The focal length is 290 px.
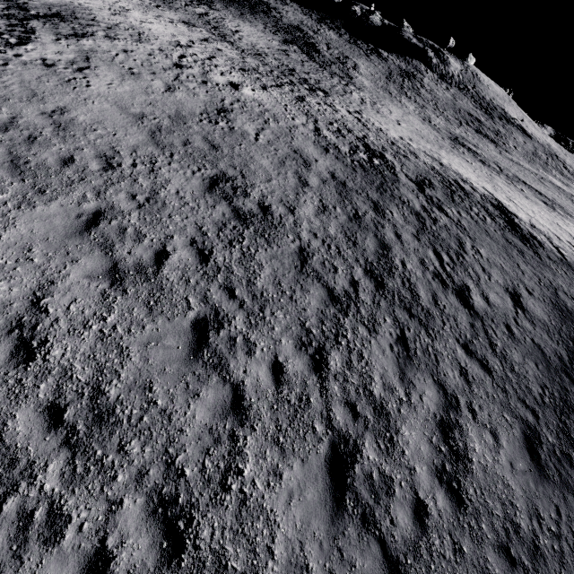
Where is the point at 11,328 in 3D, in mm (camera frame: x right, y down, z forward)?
(-5124, 775, 5332)

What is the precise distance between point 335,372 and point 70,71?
576 inches

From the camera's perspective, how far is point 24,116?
860cm

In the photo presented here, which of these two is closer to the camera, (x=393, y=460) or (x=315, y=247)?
(x=393, y=460)

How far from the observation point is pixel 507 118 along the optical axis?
2414 inches

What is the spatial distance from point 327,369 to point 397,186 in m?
12.2

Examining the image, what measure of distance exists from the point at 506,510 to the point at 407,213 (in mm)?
11141

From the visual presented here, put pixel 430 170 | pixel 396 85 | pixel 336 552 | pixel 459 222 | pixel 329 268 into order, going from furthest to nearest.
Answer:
pixel 396 85, pixel 430 170, pixel 459 222, pixel 329 268, pixel 336 552

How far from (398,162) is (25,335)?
778 inches

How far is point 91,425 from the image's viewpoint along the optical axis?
496 cm

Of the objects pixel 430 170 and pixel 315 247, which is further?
pixel 430 170

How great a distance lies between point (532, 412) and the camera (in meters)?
8.45

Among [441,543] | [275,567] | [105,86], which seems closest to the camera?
[275,567]

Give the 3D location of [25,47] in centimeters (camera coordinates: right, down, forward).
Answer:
(-990, -908, 1087)

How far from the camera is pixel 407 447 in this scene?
6.65 meters

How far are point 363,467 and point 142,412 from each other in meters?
4.64

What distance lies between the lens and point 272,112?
1609cm

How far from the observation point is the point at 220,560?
14.9 feet

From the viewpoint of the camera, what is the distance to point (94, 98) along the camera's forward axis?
34.4ft

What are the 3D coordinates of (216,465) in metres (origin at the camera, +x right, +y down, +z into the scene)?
(-1.29, 3.27, 5.24)

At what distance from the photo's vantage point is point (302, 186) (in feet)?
39.2

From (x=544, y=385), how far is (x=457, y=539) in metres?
6.24

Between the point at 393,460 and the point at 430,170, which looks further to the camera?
the point at 430,170
